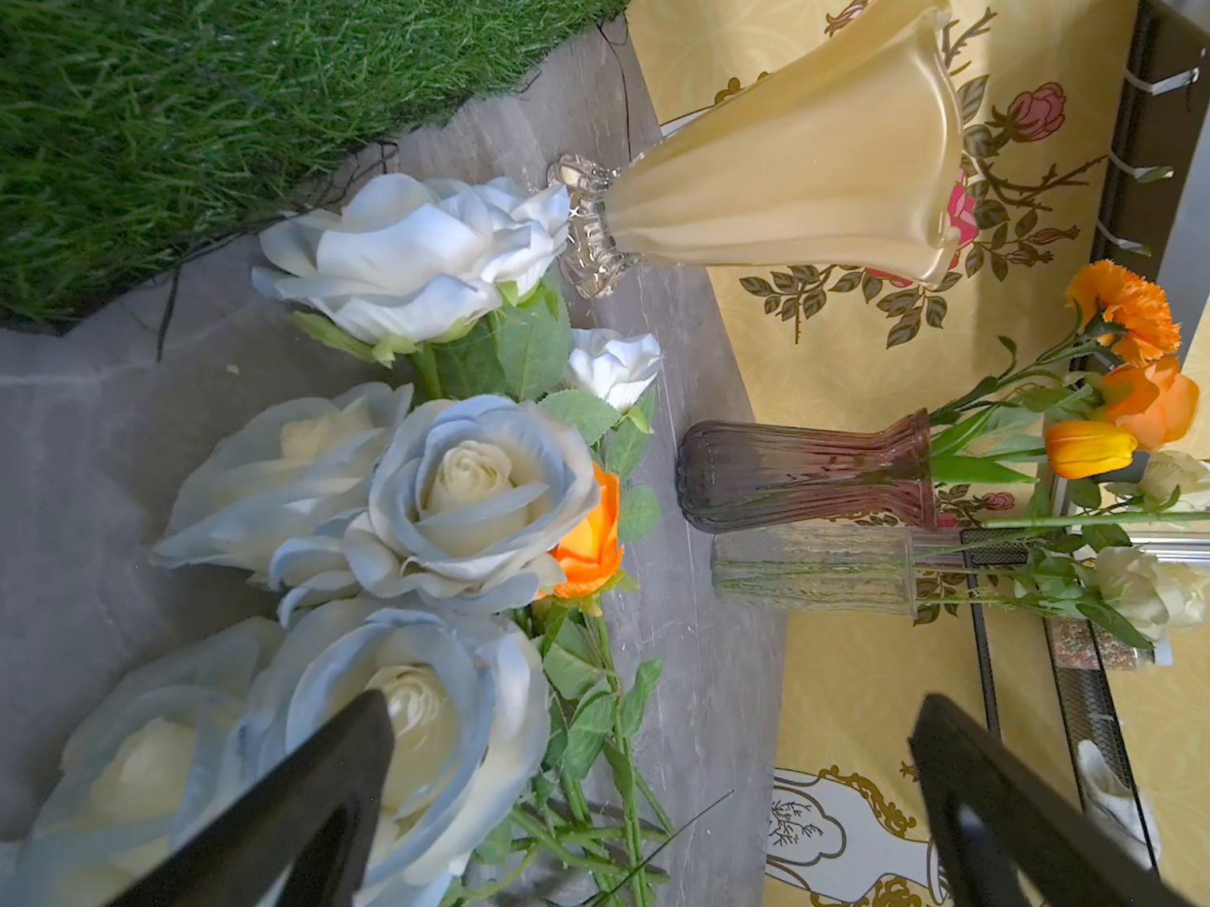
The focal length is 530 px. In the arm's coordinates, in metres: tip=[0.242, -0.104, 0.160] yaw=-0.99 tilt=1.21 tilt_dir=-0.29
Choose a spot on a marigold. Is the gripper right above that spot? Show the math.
Marigold: at (1114, 293)
Spot straight below the gripper: (280, 655)
Offset right in the image: about 0.337 m
Offset up in the image: about 0.167 m
Image right, in the arm's axes = (cos(yaw), sin(yaw)) = (cos(-0.99), sin(-0.99)) = (0.549, -0.836)
Image up, in the arm's axes = (-sin(yaw), cos(yaw)) = (0.836, 0.549)
Move = offset right * image right + offset up * image up = 0.337 * (0.549, -0.836) + 0.167 * (0.836, 0.549) = (0.325, -0.190) m
Goal = tip + move = (0.242, -0.104) + (0.325, -0.190) = (0.567, -0.294) m
Length of the move = sqrt(0.325^2 + (-0.190)^2) = 0.376 m
Lined up (within 0.02 m)? 0.376 >= 0.02, so no
